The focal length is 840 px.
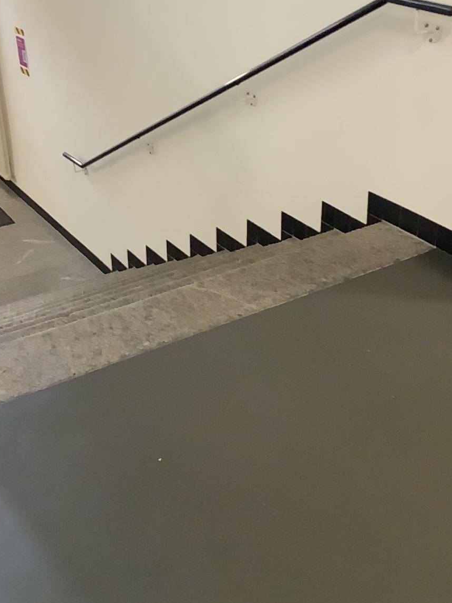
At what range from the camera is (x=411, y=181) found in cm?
320

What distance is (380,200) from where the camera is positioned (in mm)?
3393

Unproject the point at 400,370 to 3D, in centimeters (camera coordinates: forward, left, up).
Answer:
(252, -52, -20)

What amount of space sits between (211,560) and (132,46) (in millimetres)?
3567

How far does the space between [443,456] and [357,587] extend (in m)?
0.49

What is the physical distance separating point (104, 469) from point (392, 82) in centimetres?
183

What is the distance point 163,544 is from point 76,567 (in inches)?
7.8

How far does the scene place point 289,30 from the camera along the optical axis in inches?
139

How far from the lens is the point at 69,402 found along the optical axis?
2408mm

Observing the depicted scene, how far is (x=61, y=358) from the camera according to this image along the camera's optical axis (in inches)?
101

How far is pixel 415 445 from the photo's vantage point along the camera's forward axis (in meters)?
2.23

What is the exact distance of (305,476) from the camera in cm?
213

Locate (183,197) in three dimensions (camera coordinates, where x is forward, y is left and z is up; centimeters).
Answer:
(479, 25, 60)

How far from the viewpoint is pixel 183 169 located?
4695 millimetres

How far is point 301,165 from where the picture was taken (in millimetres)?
3771

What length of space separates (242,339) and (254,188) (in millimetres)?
1619

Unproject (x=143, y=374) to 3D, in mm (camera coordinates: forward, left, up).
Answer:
(2526, 246, -217)
